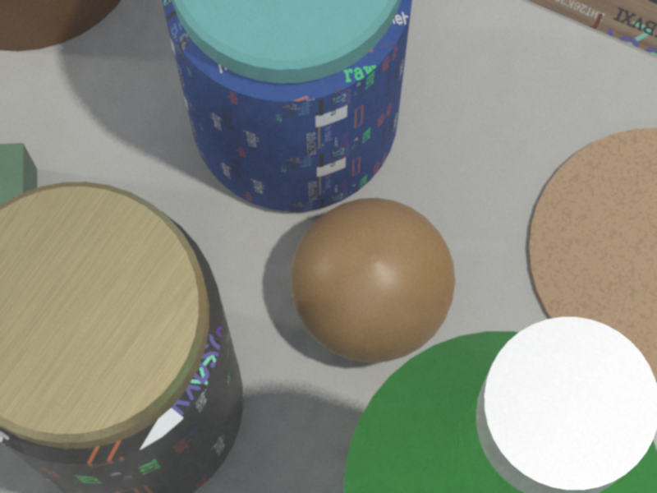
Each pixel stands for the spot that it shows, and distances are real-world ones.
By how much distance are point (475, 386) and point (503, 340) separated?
3.9cm

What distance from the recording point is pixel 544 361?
11.32 inches

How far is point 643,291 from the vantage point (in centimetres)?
59.6

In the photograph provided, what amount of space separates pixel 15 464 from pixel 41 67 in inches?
5.86

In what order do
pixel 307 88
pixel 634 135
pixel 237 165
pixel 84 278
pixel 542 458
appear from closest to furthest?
pixel 542 458
pixel 84 278
pixel 307 88
pixel 237 165
pixel 634 135

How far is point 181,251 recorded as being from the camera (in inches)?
17.79

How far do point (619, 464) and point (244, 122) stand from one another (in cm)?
25.7

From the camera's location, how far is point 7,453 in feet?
1.920

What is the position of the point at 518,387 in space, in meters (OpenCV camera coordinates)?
(0.033, 0.024, 0.286)

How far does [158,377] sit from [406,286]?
0.417 feet

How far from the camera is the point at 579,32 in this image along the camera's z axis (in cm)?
62.7

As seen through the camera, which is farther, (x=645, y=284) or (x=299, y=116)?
(x=645, y=284)

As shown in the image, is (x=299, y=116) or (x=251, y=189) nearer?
(x=299, y=116)

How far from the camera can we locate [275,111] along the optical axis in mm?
501

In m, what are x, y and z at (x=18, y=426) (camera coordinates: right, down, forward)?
(-0.082, 0.047, 0.440)

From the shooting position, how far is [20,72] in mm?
623

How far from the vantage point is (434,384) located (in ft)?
1.236
